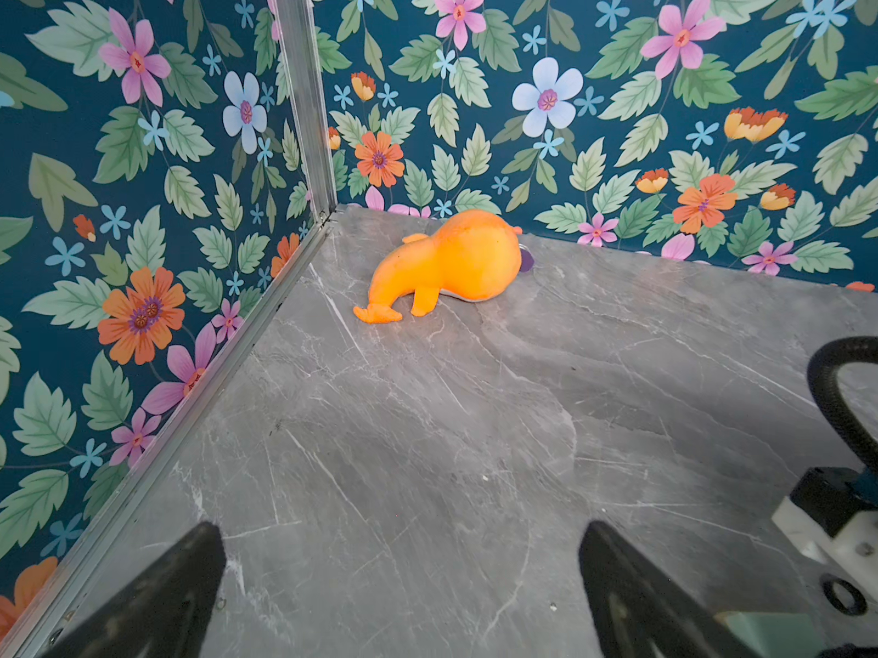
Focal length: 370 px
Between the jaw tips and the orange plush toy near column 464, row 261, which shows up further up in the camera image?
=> the orange plush toy near column 464, row 261
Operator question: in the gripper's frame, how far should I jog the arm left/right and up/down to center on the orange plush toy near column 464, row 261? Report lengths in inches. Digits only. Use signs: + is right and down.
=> (3, 2)
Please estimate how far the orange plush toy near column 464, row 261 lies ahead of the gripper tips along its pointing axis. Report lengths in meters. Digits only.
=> 0.37
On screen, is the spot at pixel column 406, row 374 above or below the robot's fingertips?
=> above
